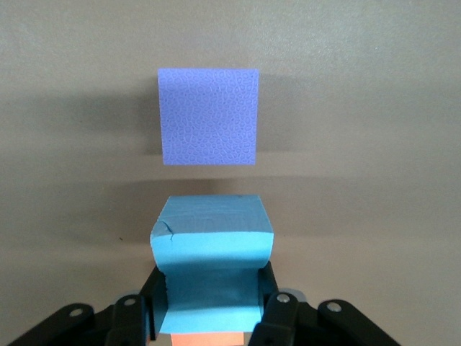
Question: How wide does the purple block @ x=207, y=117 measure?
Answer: 5.8 centimetres

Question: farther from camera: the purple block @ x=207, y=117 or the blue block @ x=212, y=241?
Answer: the purple block

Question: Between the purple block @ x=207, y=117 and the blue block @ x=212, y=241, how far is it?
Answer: 7.2 centimetres

